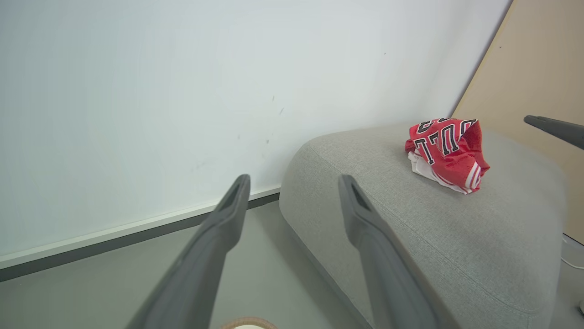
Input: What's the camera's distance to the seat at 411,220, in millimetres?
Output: 380 mm
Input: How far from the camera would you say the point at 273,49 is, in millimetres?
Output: 507 mm
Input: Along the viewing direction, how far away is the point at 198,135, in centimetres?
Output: 51.7 cm
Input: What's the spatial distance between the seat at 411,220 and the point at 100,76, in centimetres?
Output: 58.3 cm
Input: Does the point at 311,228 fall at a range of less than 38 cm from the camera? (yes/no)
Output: no
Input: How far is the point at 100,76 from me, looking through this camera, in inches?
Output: 14.0 in
